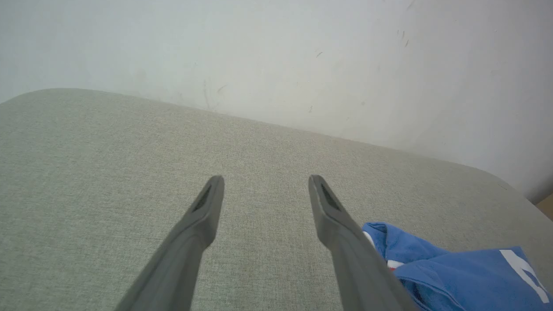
dist the surface at (397, 117) to the surface at (302, 9): 36.8 cm
which nearer the surface at (163, 197) or the surface at (235, 157): the surface at (163, 197)
range the surface at (235, 157) to the surface at (163, 197): 10.7 cm
deeper object, the surface at (302, 9) vs the surface at (118, 84): the surface at (118, 84)
the surface at (114, 204) depth: 20.0 cm
